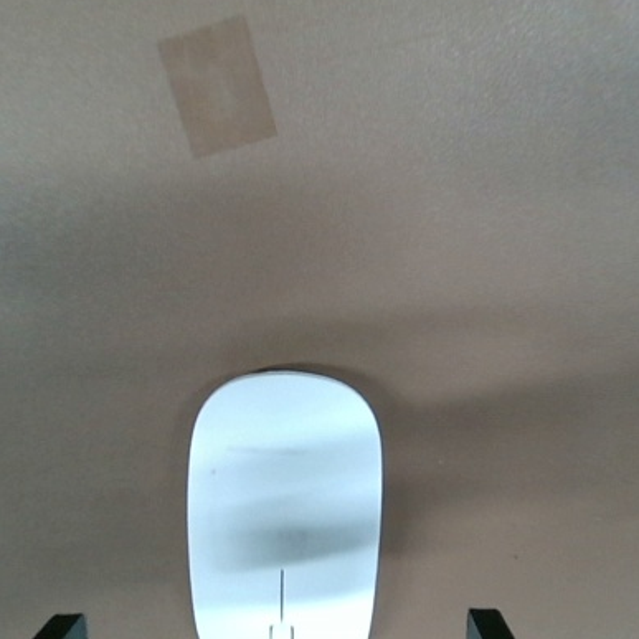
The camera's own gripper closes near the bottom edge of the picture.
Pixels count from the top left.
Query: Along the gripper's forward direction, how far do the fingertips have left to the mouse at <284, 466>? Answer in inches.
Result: Counting only the direction the gripper points, the mouse at <284, 466> is ahead of the jaw tips by 1.1 inches.
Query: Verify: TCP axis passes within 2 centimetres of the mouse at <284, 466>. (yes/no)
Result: no
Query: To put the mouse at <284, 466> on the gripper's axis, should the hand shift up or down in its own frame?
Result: For pointing at the mouse at <284, 466>, the required vertical shift in gripper coordinates is up.
